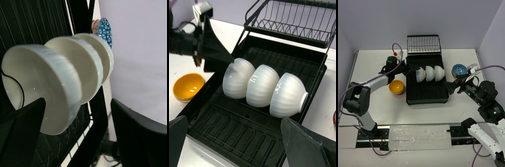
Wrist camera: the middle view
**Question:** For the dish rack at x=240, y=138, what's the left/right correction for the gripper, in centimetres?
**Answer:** I'd say 0.8 centimeters right.

